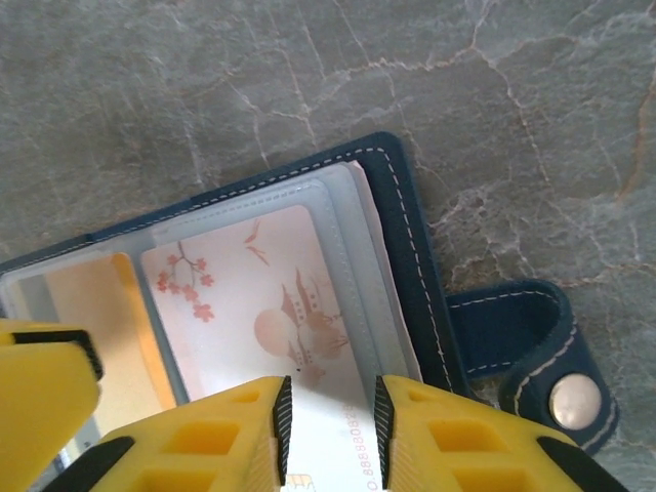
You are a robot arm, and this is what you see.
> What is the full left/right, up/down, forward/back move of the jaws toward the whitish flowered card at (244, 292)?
2.3 cm to the left, 1.6 cm up, 1.8 cm forward
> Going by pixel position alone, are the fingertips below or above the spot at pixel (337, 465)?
above
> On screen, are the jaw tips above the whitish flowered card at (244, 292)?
no
